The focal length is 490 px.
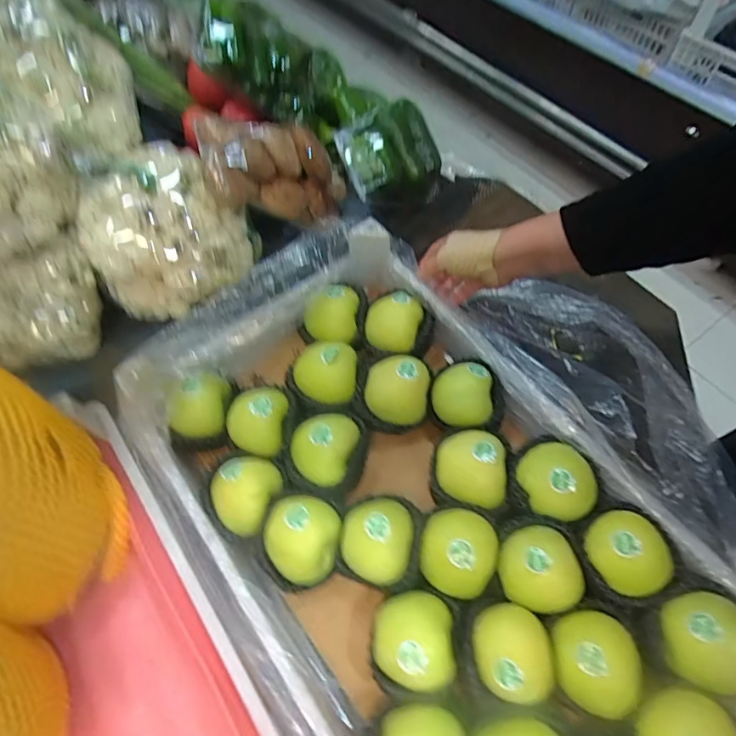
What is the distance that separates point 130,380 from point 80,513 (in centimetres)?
14.0

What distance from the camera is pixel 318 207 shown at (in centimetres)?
58.8

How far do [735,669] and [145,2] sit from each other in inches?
41.92

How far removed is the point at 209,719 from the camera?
19.07 inches

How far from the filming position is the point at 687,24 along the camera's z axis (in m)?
1.233

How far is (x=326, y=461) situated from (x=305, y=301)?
21.7 cm

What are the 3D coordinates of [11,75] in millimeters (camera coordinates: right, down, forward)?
(-372, -305, 512)

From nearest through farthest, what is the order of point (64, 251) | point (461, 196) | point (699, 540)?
point (699, 540) → point (64, 251) → point (461, 196)

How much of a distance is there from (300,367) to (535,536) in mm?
319

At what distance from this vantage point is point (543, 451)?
537 millimetres

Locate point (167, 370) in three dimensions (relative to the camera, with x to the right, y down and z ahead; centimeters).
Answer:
(-22.2, 0.2, 54.5)

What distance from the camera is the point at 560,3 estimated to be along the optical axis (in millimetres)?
1508

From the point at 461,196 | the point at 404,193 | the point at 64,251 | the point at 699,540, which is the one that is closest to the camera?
the point at 699,540

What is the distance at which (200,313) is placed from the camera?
1.784 feet

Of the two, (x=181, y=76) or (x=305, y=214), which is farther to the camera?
(x=181, y=76)

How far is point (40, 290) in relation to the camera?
0.528 metres

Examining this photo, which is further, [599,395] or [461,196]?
[461,196]

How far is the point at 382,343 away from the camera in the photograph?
0.624 metres

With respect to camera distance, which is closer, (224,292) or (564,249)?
(564,249)

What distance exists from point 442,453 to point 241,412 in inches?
9.05

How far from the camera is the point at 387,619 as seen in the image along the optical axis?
0.471 m

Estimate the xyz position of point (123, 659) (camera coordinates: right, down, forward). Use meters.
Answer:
(-0.252, 0.302, 0.507)

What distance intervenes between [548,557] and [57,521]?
46.4 cm
